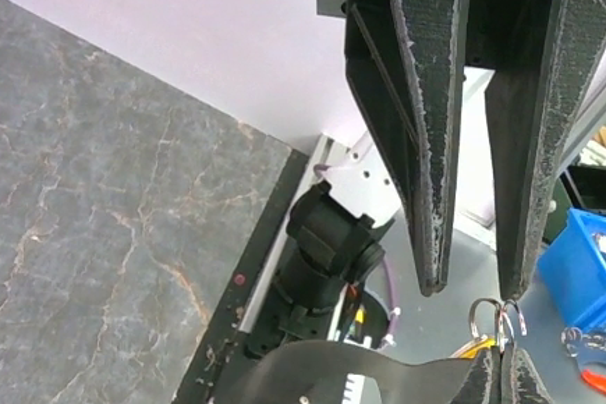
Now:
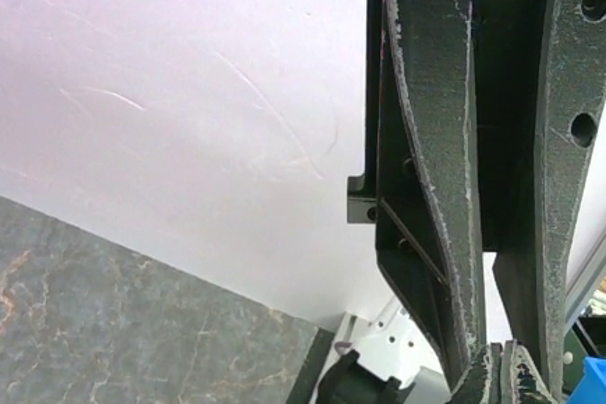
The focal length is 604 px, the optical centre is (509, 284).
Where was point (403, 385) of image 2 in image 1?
[376, 224]
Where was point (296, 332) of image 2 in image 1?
[267, 150]
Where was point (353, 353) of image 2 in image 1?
[324, 184]
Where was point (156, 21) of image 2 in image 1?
out of view
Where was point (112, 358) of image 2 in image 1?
[61, 161]
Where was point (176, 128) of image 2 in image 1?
out of view
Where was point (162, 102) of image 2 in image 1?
out of view
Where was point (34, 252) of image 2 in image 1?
out of view
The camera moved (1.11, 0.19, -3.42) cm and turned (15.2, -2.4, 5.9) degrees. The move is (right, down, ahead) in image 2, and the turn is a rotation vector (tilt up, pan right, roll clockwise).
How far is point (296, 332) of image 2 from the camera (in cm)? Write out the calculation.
Same point in image 1: (267, 150)
Lens distortion: small
Without the rotation = (267, 150) rotated by (-15.2, 2.4, -5.9) degrees = (296, 336)
Disparity in y = 336 - 332 = 4 px, too small to triangulate
Estimated depth ≈ 81.5 cm
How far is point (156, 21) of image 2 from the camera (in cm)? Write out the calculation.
Same point in image 1: out of view, so can't triangulate
Estimated depth ≈ 71.9 cm
